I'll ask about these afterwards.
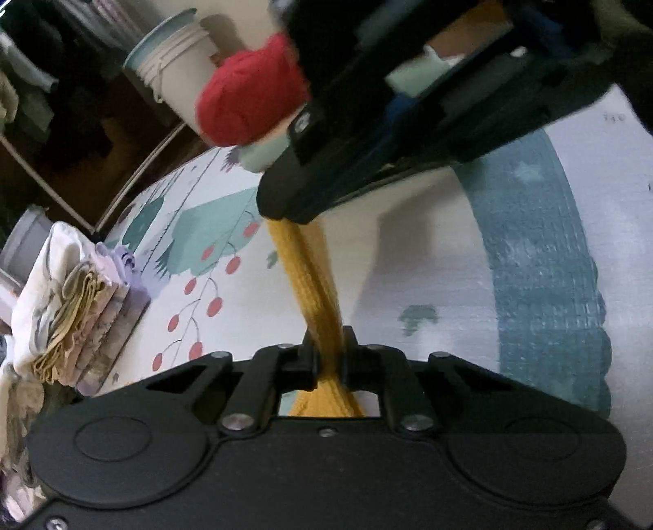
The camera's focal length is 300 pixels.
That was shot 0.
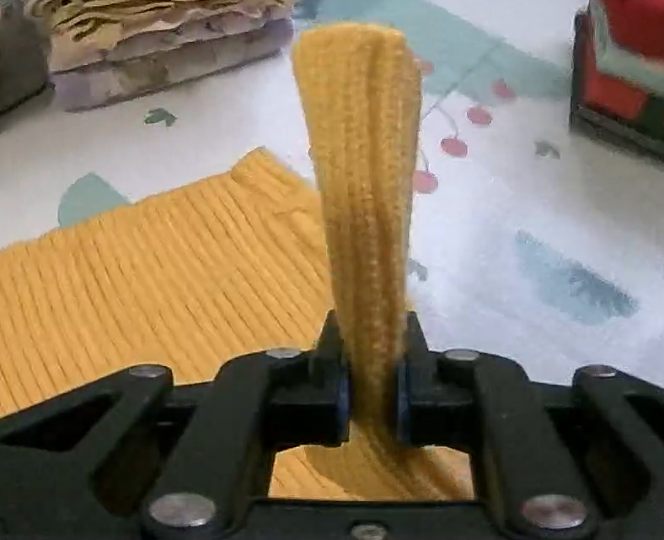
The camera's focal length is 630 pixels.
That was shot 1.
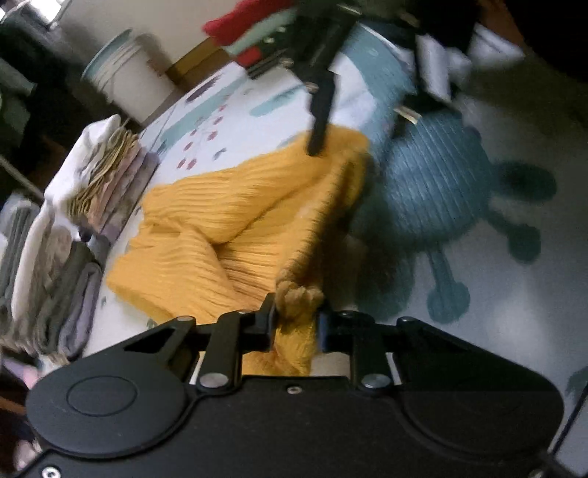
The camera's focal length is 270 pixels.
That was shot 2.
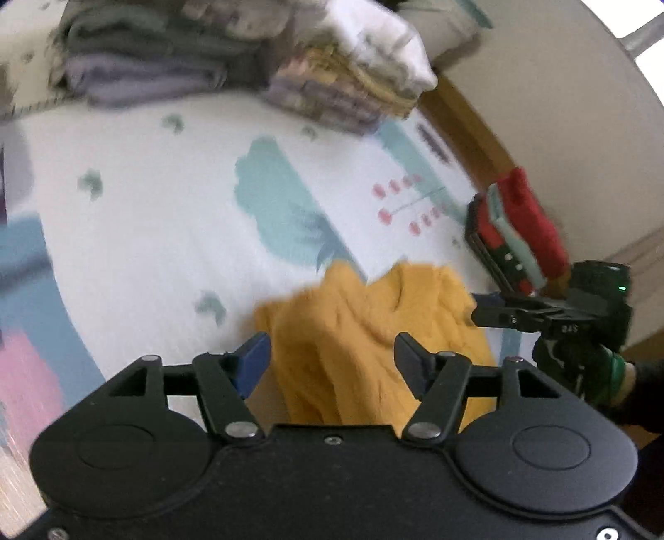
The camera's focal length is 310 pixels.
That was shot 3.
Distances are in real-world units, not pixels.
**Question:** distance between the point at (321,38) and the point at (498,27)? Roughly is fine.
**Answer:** It's about 141 cm.

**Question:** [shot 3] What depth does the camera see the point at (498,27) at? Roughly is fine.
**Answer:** I'd say 98 cm.

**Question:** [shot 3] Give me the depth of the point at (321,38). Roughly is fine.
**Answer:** 27 cm, roughly.

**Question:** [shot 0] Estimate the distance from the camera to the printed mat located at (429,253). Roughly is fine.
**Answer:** Its depth is about 21 cm.

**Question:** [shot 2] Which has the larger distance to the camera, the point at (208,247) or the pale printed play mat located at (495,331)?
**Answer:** The point at (208,247) lies farther out.

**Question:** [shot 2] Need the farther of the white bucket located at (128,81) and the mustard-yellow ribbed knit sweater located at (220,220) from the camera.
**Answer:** The white bucket is deeper.

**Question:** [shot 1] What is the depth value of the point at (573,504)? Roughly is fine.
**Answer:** About 6 cm.

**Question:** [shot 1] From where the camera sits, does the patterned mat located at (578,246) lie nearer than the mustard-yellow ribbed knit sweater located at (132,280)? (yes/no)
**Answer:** No.

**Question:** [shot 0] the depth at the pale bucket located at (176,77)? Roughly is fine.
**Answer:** The pale bucket located at (176,77) sits about 87 cm away.

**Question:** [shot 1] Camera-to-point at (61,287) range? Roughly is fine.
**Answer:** Approximately 36 cm.

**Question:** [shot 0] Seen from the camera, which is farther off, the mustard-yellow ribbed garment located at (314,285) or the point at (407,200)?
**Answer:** Looks like the point at (407,200).

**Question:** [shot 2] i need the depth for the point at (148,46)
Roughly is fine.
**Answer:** 113 cm or so.

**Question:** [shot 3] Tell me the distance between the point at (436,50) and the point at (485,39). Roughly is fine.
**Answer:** The distance is about 36 cm.

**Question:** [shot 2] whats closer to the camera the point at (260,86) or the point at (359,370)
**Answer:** The point at (359,370) is closer to the camera.

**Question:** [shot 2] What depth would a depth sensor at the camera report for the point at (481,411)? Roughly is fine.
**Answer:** 4 cm or so.

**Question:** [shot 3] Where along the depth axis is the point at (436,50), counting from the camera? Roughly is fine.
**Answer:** 102 cm from the camera.

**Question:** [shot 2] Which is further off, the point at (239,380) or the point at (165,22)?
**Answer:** Looks like the point at (165,22).

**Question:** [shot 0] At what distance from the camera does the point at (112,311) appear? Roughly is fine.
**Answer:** I'd estimate 36 cm.

